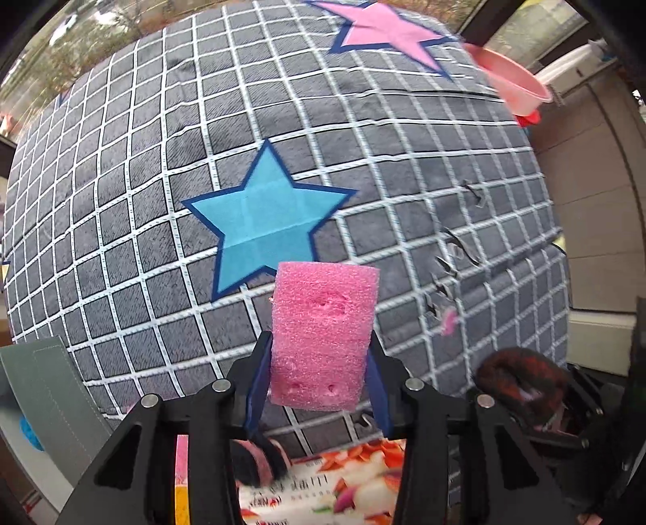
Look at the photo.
camera depth of the pink foam block seen at (323, 331) (centimeters): 10
camera depth of the grey checked bedcover seen at (121, 202) (centimeters): 16
camera depth of the point at (496, 311) (centimeters): 20
camera depth of the point at (309, 359) (centimeters): 10
camera depth of the point at (199, 243) (centimeters): 17
camera depth of the point at (261, 284) (centimeters): 18
distance camera to the point at (142, 101) (centimeters): 17
closer to viewer the point at (428, 471) vs the point at (376, 211): point at (428, 471)
